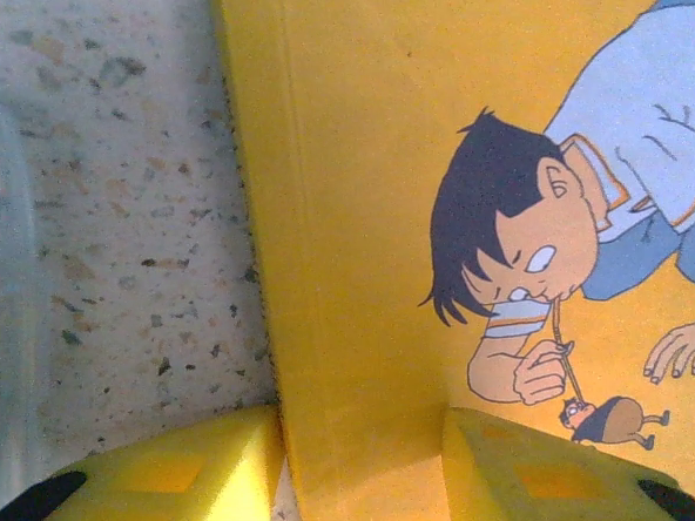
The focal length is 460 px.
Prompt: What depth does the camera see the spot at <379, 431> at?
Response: 87 millimeters.

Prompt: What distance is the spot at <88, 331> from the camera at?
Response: 74 millimeters.

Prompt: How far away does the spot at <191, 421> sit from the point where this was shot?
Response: 86 millimeters.

